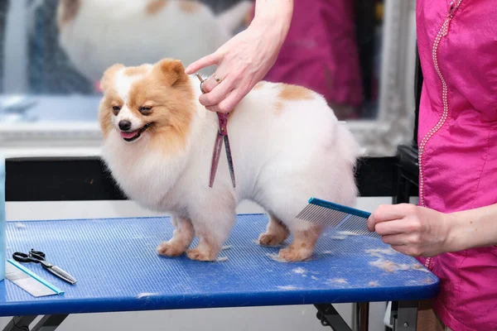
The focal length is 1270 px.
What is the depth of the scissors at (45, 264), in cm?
179.4
